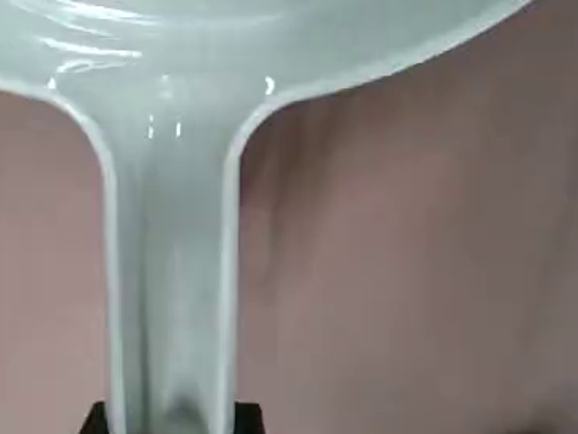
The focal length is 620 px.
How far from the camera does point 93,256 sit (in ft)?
0.70

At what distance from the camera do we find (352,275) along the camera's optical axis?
22.2 centimetres

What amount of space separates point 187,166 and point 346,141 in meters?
0.08

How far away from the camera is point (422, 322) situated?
0.23m

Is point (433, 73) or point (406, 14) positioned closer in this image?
point (406, 14)

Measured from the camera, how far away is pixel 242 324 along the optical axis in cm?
22.8

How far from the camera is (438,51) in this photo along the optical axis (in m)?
0.14

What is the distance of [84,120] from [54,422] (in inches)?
6.41

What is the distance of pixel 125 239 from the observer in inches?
5.34

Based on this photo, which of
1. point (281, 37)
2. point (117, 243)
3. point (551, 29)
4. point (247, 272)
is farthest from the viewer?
point (247, 272)

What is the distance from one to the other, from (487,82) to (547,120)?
0.02 metres

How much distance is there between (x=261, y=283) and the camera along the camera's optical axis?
0.728ft

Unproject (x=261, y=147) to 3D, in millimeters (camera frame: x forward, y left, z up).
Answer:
(204, 10, 23)

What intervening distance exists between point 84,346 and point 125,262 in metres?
0.11

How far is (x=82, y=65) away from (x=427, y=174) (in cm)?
11.7

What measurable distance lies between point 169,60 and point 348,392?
0.15 m

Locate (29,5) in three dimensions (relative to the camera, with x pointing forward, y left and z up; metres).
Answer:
(0.155, 0.068, 0.056)

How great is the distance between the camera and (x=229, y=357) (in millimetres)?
143

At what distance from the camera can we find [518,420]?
250 mm

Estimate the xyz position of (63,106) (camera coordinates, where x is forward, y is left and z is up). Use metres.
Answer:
(0.130, 0.049, 0.024)

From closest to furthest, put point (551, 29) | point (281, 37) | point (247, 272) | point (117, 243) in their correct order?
point (117, 243), point (281, 37), point (551, 29), point (247, 272)

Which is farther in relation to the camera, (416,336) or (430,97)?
(416,336)

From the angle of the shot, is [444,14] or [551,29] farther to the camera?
[551,29]
